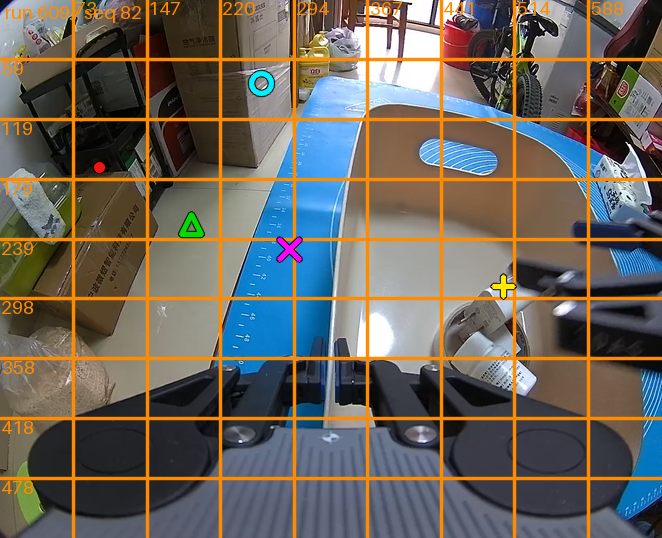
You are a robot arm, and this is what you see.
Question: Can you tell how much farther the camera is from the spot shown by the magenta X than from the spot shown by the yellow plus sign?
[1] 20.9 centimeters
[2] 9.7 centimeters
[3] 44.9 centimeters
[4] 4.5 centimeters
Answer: [2]

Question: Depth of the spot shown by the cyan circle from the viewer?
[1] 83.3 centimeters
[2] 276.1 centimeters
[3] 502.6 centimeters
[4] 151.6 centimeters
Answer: [1]

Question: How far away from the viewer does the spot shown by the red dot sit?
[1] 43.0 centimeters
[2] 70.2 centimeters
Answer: [2]

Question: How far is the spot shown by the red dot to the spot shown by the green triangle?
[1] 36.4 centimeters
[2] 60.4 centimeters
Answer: [1]

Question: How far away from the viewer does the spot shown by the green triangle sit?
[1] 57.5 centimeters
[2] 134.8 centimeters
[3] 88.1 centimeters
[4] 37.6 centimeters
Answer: [3]

